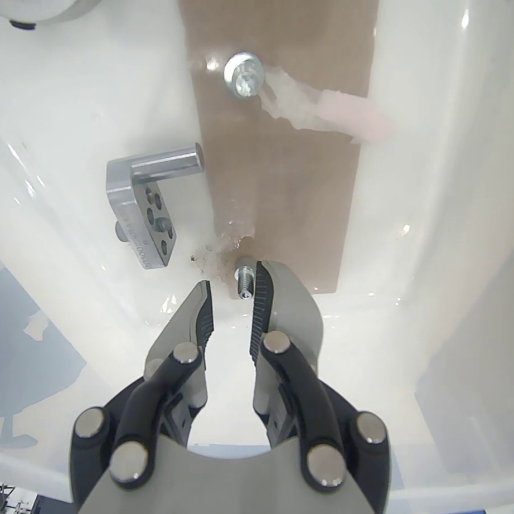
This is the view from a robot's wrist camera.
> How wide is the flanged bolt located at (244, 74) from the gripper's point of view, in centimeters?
1.4 cm
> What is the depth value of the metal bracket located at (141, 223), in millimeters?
99 mm
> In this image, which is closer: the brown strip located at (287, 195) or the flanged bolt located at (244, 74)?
the flanged bolt
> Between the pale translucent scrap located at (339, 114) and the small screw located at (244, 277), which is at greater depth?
the small screw
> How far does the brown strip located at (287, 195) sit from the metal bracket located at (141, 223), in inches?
2.6 in
